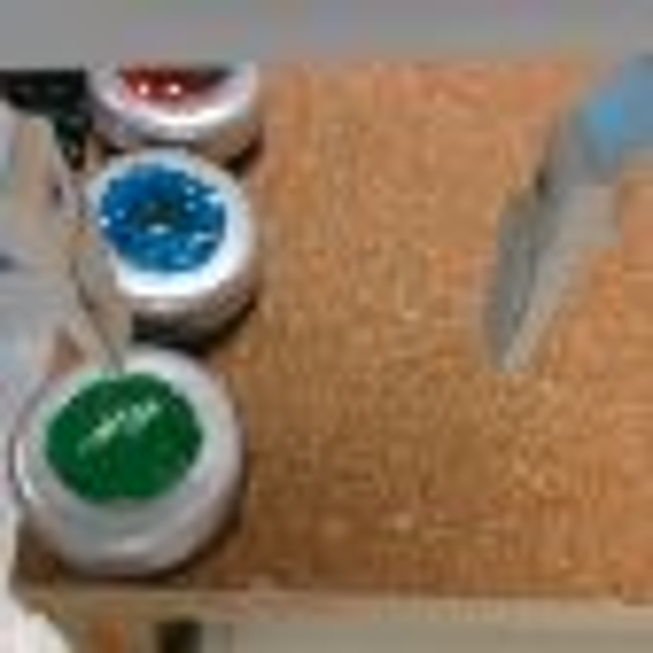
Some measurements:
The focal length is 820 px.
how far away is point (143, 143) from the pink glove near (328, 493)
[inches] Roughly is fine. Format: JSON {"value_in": null}
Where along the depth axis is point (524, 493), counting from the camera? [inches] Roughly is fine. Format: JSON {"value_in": 11}
